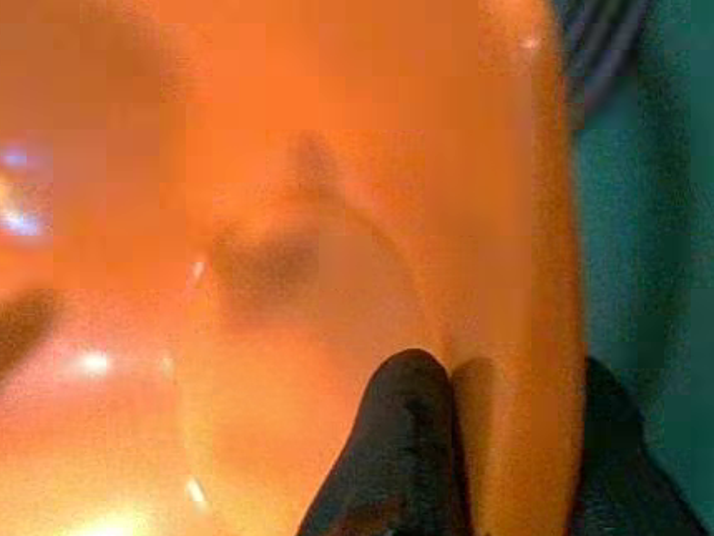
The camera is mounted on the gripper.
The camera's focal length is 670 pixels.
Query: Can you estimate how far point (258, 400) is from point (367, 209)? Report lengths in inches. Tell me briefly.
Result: Straight line: 2.0 inches.
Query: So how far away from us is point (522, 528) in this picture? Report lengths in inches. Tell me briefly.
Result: 2.4 inches, roughly.
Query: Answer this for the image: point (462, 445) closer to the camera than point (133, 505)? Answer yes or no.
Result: Yes
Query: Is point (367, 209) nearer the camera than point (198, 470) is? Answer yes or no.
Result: Yes
